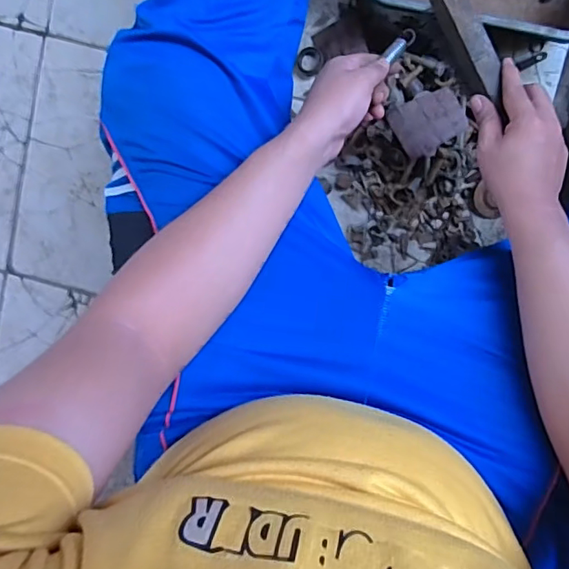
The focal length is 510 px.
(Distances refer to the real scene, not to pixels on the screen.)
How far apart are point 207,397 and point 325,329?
12.4 cm

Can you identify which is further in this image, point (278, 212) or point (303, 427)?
point (278, 212)

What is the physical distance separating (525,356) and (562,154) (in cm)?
20.1

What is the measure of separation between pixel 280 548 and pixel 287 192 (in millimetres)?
300

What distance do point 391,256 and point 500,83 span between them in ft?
1.169

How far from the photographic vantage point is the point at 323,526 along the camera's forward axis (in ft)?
0.981

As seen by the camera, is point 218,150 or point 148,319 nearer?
point 148,319

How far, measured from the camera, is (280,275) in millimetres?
491

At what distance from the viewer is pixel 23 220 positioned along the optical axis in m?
0.909

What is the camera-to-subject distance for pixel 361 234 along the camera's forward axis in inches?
31.21

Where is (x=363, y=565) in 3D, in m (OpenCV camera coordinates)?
(0.044, 0.147, 0.282)

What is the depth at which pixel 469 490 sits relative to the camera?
392 millimetres

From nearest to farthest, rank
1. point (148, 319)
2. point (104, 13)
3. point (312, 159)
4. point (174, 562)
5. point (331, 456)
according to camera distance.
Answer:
point (174, 562)
point (331, 456)
point (148, 319)
point (312, 159)
point (104, 13)

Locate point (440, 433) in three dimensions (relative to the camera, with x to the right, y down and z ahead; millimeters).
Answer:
(140, 130, 450)

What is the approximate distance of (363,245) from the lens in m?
0.800

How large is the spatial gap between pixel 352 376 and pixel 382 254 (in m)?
0.359

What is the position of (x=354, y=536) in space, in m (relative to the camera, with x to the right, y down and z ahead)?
(0.042, 0.139, 0.297)

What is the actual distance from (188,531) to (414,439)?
0.199m

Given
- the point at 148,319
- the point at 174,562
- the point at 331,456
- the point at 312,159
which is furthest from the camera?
the point at 312,159

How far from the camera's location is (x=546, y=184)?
1.500ft

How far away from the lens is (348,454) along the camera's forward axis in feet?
1.229

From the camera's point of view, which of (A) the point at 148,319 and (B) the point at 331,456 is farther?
(A) the point at 148,319

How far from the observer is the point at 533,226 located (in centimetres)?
44.8
